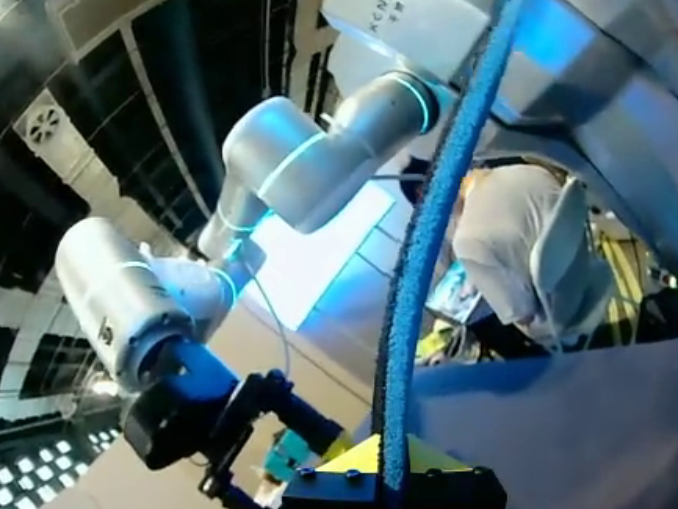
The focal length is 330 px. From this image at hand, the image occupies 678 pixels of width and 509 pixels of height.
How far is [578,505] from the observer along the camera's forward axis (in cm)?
17.8

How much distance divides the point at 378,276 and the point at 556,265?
1.443m

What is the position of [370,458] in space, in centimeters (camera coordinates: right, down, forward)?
(0.7, 5.9, 8.3)

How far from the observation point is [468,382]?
0.580 metres

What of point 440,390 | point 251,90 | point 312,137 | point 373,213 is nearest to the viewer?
point 312,137

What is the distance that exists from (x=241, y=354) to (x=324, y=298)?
760 millimetres

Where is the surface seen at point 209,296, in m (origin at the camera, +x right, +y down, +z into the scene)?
(-0.160, 0.046, 0.382)

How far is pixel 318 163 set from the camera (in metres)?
0.397

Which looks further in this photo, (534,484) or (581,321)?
(581,321)

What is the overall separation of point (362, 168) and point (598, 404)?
0.410 metres

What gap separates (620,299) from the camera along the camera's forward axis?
1.055 m

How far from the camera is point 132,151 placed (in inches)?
150.55

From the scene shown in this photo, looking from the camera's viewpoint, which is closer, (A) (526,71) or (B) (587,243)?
(A) (526,71)

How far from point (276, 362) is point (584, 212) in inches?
82.62

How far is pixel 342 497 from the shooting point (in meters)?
0.064

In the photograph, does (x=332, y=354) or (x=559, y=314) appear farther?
(x=332, y=354)

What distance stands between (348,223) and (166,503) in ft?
8.300

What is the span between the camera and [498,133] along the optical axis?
0.456 meters

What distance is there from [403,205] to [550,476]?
71.23 inches

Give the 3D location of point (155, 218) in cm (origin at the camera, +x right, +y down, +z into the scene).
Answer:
(-307.9, -70.8, 494.4)

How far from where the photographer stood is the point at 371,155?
0.435 meters

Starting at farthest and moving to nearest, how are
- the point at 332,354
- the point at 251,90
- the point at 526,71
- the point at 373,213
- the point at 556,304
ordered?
1. the point at 251,90
2. the point at 332,354
3. the point at 373,213
4. the point at 556,304
5. the point at 526,71

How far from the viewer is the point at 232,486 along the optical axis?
217 millimetres
